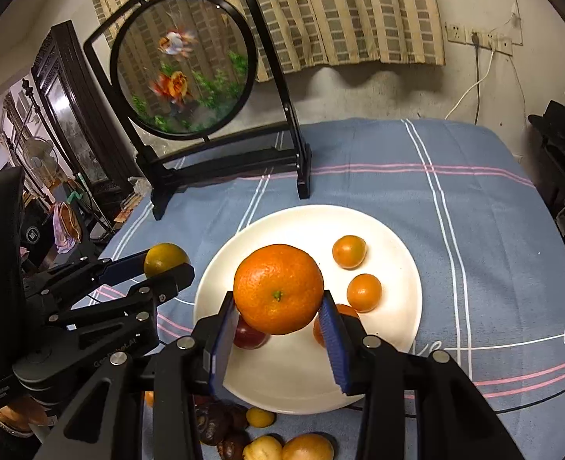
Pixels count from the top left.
Prompt: Tell me the distance from the viewpoint to pixel (203,99). Use inches. Roughly is fine.
Response: 14 inches

Prompt: Tell me the distance from the viewpoint to pixel (446,129). Use inches. Roughly is fine.
Response: 15 inches

Prompt: Tell me the distance from the viewpoint to pixel (128,314). Use inches. Roughly is fine.
Response: 4 inches

Prompt: Tell me the distance from the viewpoint to pixel (92,152). Use inches. Roughly is fine.
Response: 45 inches

